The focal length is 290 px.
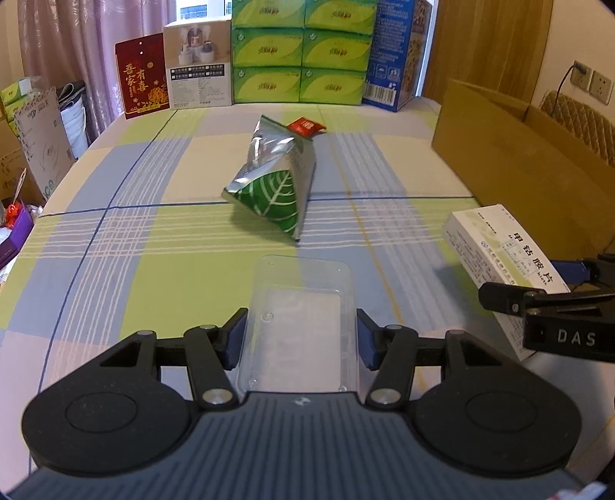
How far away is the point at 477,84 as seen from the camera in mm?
655

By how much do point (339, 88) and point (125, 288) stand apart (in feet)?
1.72

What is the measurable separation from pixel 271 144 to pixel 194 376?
0.28 metres

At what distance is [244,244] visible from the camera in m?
0.26

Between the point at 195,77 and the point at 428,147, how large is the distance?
45.3 centimetres

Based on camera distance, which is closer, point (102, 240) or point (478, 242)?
point (478, 242)

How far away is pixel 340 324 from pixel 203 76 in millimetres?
530

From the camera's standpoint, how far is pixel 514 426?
0.131 ft

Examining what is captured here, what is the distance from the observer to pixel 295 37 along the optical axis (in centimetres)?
43.1

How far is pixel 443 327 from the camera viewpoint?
0.20 meters

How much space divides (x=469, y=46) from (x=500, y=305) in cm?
80.8

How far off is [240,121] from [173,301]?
0.36m

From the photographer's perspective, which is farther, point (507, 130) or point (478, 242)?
point (507, 130)

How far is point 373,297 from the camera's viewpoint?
0.23 metres

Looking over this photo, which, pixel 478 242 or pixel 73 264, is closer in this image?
pixel 478 242

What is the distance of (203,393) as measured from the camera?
0.06m

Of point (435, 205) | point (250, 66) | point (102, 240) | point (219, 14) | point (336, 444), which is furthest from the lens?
point (219, 14)

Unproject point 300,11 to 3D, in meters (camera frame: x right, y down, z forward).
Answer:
(-0.003, -0.420, 0.390)

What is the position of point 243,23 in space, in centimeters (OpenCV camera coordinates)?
(-10.5, -39.9, 39.7)

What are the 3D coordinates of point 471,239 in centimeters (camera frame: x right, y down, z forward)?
(12.1, -0.4, 18.0)

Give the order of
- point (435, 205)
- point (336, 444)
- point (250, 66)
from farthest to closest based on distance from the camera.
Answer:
point (250, 66), point (435, 205), point (336, 444)

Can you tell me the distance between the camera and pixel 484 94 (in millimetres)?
358

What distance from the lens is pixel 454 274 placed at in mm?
248
